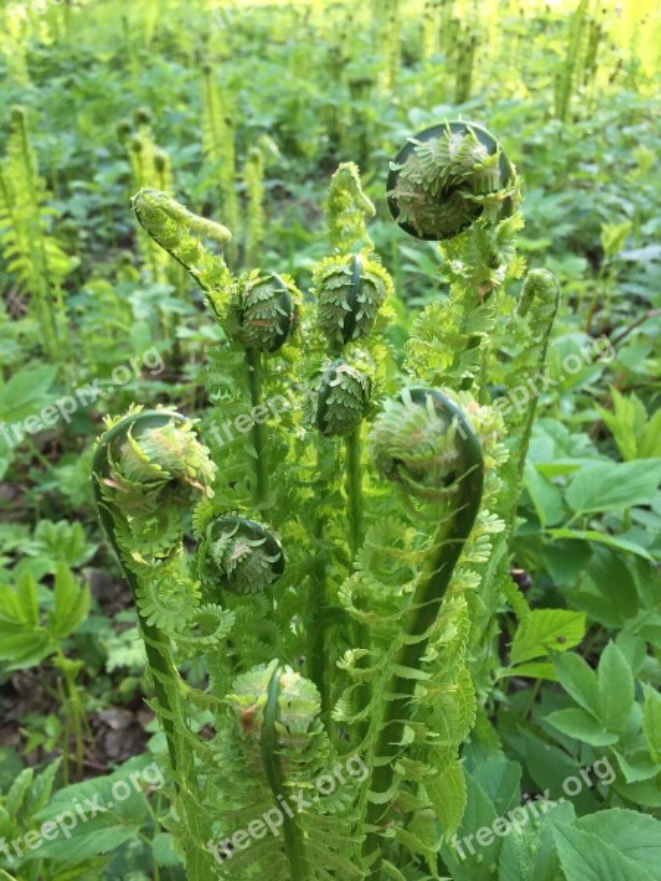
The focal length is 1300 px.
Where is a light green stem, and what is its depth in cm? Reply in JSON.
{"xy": [420, 632], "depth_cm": 53.7}
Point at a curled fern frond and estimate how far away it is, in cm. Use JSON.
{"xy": [450, 181], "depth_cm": 55.5}
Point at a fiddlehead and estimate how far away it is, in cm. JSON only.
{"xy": [456, 486], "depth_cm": 48.1}
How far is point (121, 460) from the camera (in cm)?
50.8
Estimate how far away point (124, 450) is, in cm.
50.7
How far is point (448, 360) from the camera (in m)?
0.62
